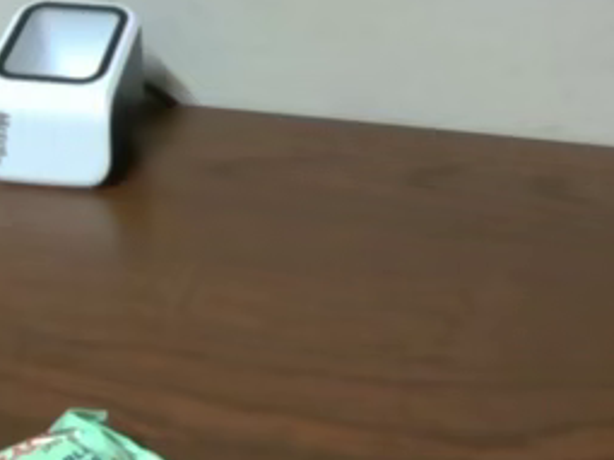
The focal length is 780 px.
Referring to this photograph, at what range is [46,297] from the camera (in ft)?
1.316

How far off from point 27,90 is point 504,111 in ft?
1.116

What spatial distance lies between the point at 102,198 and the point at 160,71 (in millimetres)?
167

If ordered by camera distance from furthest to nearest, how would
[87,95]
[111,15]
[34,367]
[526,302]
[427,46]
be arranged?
[427,46] > [111,15] > [87,95] > [526,302] > [34,367]

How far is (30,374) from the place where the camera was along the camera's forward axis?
1.158ft

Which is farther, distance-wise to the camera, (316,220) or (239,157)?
(239,157)

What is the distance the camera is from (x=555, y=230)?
18.90 inches

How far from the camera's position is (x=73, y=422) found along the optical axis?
288 millimetres

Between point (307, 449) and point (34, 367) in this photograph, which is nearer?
point (307, 449)

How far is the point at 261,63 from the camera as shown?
605 mm

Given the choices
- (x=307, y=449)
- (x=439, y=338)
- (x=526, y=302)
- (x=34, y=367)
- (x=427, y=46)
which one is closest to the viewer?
(x=307, y=449)

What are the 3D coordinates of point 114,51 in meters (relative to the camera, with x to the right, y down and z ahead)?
(-0.120, -0.112, 0.498)

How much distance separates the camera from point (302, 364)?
36.5 centimetres

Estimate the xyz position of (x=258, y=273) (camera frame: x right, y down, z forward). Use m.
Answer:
(-0.025, 0.024, 0.427)

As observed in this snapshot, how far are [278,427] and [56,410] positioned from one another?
0.307ft

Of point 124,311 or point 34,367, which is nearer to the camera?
point 34,367

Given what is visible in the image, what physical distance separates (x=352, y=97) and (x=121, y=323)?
11.63 inches

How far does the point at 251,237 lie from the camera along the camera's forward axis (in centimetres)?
45.9

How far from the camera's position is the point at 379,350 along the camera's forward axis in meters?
0.375

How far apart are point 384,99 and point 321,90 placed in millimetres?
49

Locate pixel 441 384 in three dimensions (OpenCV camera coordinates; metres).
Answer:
(0.062, 0.071, 0.356)

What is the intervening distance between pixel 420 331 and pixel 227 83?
306 millimetres

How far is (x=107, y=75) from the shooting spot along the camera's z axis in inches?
18.93
